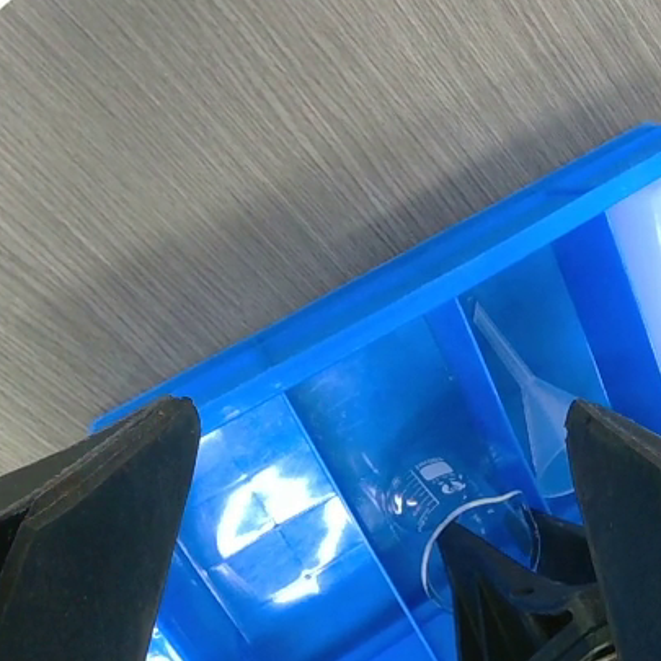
(1) Quick one: fingertip distance to the funnel located at column 547, row 405? Roughly is fine.
Solution: 19 centimeters.
(2) how much further forward from the gripper tips to the blue bin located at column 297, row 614
Roughly is fine.
Solution: 2 centimeters.
(3) Please say if the blue bin is on the left or right of the tool.
Solution: Left.
